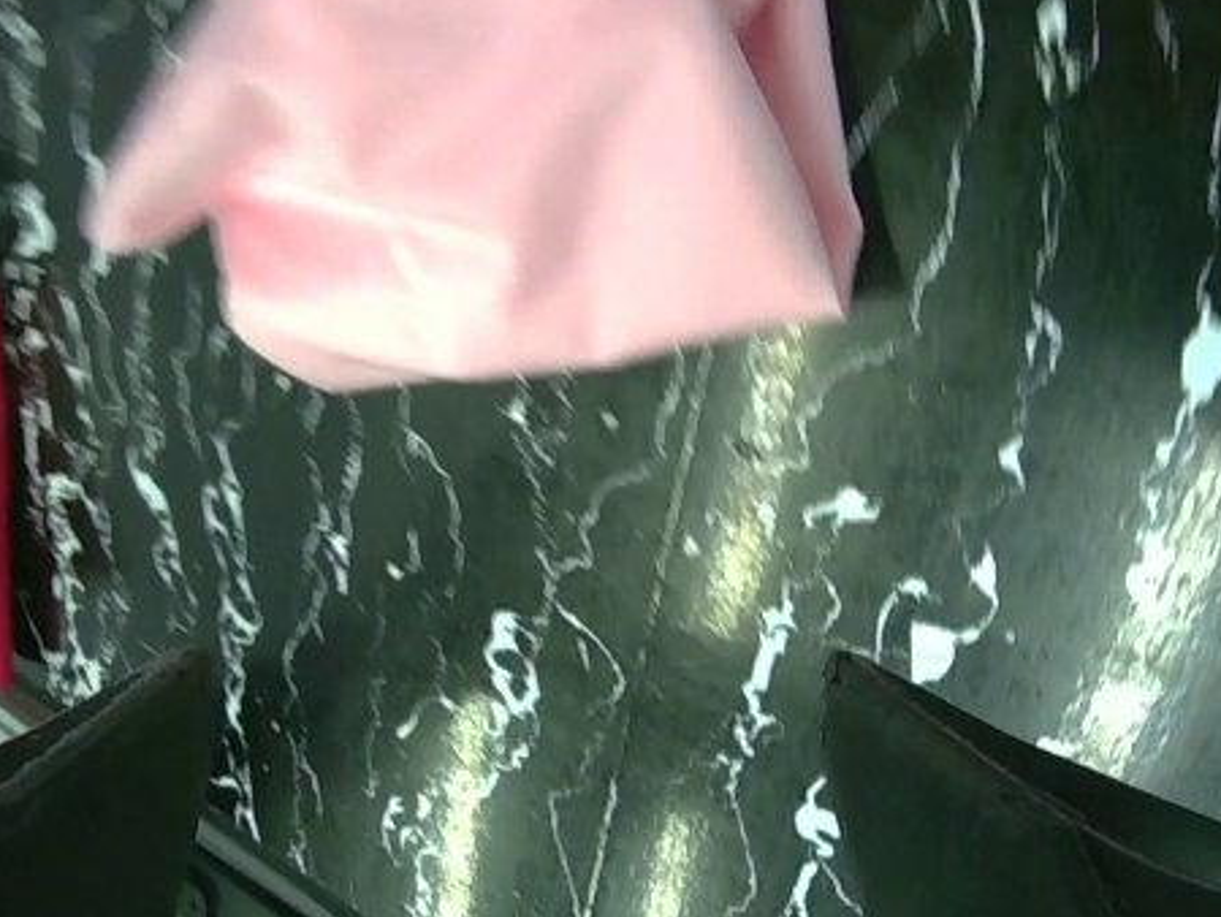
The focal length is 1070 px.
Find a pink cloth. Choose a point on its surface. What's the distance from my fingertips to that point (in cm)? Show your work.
Where the fingertips would meet: pixel (510, 679), depth ≈ 14.9 cm
Pink cloth: pixel (492, 128), depth ≈ 27.0 cm
Forward = object depth − fingertip depth = 27.0 − 14.9 = 12.1 cm
Right of the fingertips ≈ -0.6 cm
Down from the fingertips ≈ -12.4 cm
Straight-line distance = √(forward² + right² + down²) = √(12.1² + (-0.6)² + (-12.4)²) = 17.3 cm
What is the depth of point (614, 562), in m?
0.366
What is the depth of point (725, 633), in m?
0.349
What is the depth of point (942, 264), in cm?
27.4
